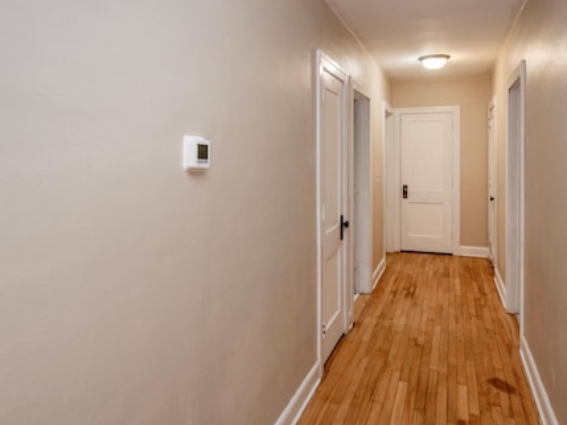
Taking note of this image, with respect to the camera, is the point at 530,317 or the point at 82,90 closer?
the point at 82,90

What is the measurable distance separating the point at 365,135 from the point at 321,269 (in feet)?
6.38

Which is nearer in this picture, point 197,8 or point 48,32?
point 48,32

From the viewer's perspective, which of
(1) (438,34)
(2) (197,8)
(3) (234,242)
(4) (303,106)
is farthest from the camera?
(1) (438,34)

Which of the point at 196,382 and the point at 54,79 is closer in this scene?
the point at 54,79

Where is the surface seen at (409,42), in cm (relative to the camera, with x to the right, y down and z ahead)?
(114, -154, 391)

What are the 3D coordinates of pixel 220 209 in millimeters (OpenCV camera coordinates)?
(-227, -16, 1646)

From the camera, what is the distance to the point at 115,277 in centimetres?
117

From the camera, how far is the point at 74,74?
1001 mm

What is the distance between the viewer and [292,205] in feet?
7.81

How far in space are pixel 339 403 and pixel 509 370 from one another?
3.91ft

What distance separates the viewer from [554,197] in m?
2.16

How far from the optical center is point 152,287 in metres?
1.32

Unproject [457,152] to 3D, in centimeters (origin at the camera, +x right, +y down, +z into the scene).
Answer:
(239, -83, 603)

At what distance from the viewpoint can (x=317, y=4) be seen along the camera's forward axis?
106 inches

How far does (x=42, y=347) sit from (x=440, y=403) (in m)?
2.28

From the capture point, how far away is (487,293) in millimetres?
4515

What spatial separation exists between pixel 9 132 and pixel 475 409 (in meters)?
2.61

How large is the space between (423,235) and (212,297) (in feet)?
17.1

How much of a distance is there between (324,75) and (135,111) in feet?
6.21

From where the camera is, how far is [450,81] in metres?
5.91

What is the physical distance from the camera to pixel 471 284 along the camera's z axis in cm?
483

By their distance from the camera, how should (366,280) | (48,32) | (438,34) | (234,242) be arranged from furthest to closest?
1. (366,280)
2. (438,34)
3. (234,242)
4. (48,32)
